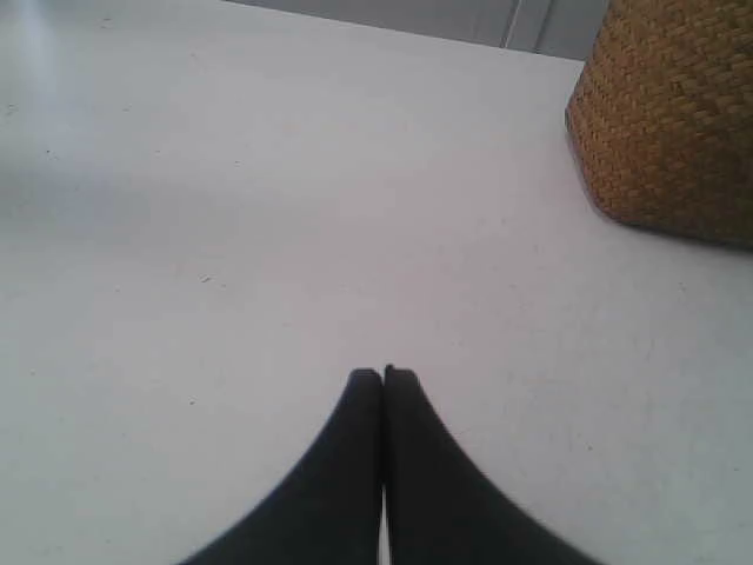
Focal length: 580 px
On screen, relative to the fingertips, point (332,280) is higher.
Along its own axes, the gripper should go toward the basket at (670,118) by 19 centimetres to the right and 2 centimetres up.
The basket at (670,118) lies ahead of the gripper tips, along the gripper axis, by 29 centimetres.
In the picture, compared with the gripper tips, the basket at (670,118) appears higher.
